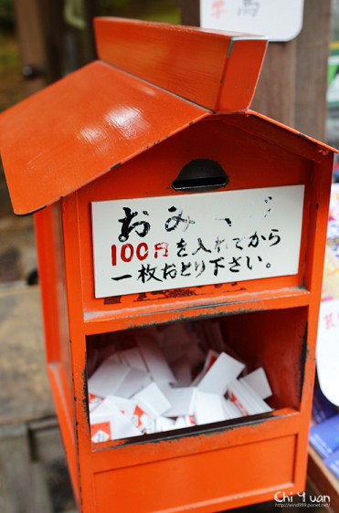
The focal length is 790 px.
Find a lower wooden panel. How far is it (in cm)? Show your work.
Pixel: (200, 479)
Edges: (96, 497), (293, 463)
Span in pixels = sqrt((293 - 96)^2 + (497 - 463)^2) = 200 px
True span: about 20.0 cm
Depth = focal length * true span / span in pixels = 790 * 20.0 / 200 = 79.0 cm
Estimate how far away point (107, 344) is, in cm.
96.7
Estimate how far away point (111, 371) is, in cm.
89.1
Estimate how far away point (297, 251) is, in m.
0.755
